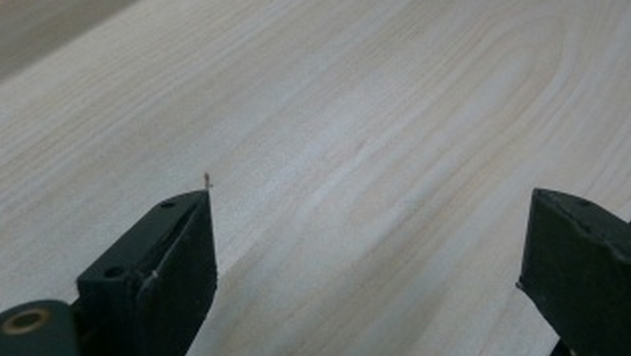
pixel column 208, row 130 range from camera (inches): 5.4
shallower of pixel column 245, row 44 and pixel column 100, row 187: pixel column 100, row 187
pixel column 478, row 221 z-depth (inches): 5.1
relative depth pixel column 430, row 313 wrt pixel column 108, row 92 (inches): -0.9
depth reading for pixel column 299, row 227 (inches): 4.9
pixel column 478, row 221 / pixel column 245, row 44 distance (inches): 3.9
